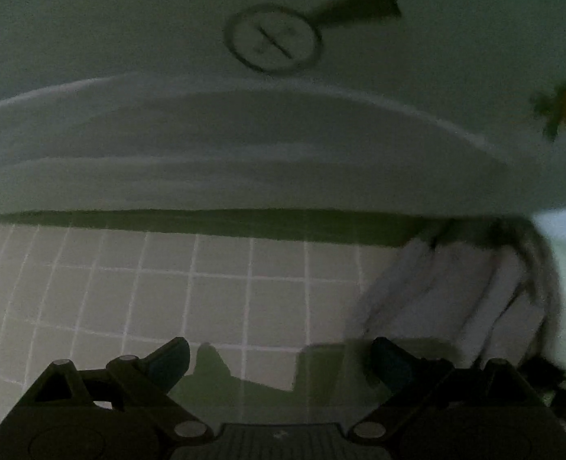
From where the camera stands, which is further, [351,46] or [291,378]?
[291,378]

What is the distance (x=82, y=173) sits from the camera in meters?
0.126

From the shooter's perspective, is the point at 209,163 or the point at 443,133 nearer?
the point at 443,133

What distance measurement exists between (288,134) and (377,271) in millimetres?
127

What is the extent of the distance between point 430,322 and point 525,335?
8.0 cm

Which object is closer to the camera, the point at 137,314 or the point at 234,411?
the point at 234,411

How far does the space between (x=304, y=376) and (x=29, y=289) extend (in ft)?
0.679

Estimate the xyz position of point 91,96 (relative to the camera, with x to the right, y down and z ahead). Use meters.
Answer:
(-0.067, -0.049, 0.083)

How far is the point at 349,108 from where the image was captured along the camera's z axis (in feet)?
0.304

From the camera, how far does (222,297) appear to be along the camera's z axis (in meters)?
0.178

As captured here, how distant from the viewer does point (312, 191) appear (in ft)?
0.468

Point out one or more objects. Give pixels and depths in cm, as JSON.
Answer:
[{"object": "green grid mat", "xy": [138, 291], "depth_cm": 17.4}, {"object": "white garment", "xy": [240, 153], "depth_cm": 11.7}]

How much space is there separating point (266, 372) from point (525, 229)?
0.762 feet

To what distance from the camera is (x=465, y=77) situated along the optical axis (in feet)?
0.239

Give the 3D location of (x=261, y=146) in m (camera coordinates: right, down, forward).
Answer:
(-0.008, -0.032, 0.113)

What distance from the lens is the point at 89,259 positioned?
0.600ft

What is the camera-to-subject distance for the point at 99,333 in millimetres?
154

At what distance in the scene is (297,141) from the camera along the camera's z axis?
110 mm
